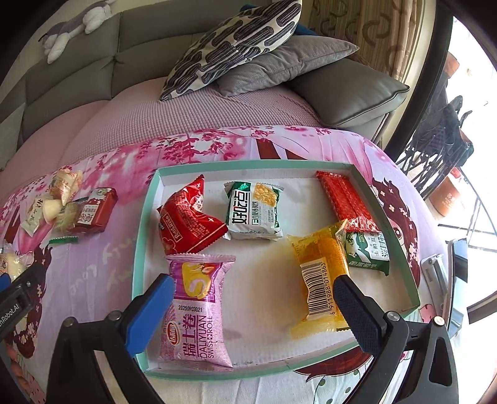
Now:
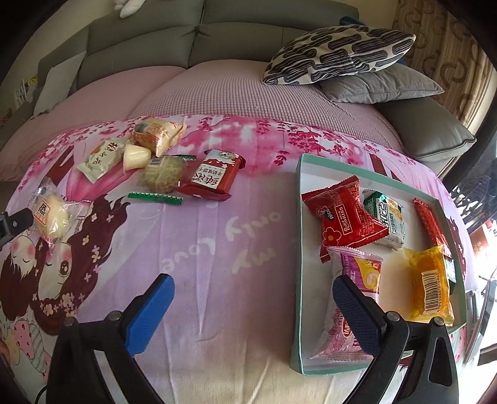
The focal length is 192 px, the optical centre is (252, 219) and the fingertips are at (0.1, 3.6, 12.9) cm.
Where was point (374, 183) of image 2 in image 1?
[249, 171]
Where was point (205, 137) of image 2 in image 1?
[99, 175]
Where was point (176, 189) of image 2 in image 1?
[72, 231]
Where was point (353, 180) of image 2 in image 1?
[197, 181]
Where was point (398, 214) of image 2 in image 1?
[268, 200]
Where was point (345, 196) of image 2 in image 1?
[170, 204]
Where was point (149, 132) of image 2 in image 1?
[57, 186]
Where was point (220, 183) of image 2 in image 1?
[93, 219]
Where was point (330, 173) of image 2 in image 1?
[188, 178]
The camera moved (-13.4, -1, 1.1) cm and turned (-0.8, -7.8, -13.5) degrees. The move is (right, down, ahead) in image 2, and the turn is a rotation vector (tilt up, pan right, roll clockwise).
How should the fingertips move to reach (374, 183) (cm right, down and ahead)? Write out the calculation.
Match in image 1: (249, 171)
Lens distortion: too large to triangulate
Estimated depth ≈ 23.6 cm
Right of the camera ≈ 17.9 cm
Down from the camera ≈ -5.3 cm
From the fingertips = (right, down, depth) - fingertips = (17.9, -5.3, 23.6) - (0.1, 3.6, 12.9) = (17.8, -8.9, 10.7) cm
Between the fingers? no
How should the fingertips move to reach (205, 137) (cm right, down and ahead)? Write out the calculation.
Match in image 1: (99, 175)
Lens distortion: too large to triangulate
Estimated depth ≈ 26.6 cm
Right of the camera ≈ -7.0 cm
Down from the camera ≈ -12.5 cm
From the fingertips = (right, down, depth) - fingertips = (-7.0, -12.5, 26.6) - (0.1, 3.6, 12.9) = (-7.1, -16.1, 13.7) cm
Between the fingers? no
